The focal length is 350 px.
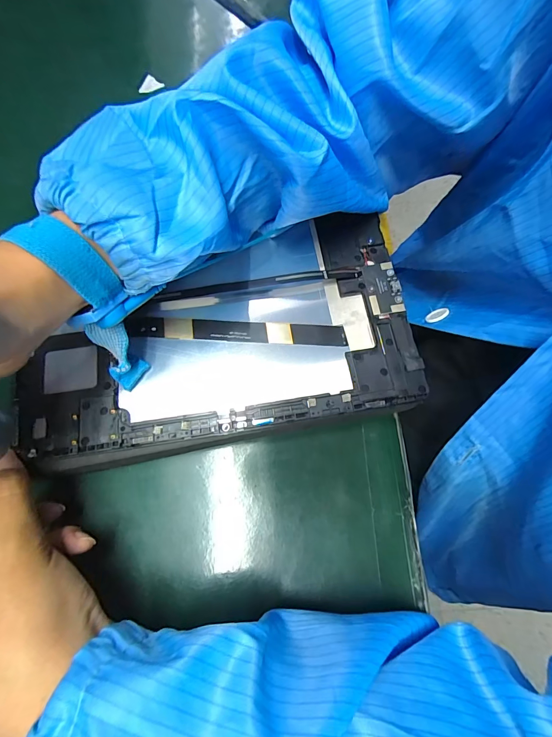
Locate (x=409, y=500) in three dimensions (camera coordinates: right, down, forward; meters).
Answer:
(0.081, 0.081, 0.213)

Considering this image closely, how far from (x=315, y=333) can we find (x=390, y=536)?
5.09 inches

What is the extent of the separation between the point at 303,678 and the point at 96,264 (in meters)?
0.197

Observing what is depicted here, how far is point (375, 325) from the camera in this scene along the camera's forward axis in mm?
220

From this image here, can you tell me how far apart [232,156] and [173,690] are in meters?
0.236

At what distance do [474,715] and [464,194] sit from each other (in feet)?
1.077

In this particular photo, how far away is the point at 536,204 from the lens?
0.196 m

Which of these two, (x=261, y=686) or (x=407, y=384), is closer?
(x=261, y=686)

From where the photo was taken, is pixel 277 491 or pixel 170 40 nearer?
pixel 277 491

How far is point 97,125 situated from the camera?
17.0 cm

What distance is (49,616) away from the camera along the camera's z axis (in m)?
0.140

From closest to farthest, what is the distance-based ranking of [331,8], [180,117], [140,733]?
[140,733] < [180,117] < [331,8]

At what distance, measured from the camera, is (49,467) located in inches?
7.82

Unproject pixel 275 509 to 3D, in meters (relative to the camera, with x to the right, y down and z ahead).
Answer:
(0.000, 0.085, 0.212)

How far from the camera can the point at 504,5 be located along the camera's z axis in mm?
161

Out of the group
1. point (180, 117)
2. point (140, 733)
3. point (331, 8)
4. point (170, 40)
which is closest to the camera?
point (140, 733)

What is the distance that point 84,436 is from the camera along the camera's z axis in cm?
19.9

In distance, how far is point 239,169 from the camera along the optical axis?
0.190 m

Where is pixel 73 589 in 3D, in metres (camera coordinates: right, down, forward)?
(-0.089, 0.097, 0.153)

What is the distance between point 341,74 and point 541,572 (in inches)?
12.77

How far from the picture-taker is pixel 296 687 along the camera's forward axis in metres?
0.139

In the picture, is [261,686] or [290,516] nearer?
[261,686]
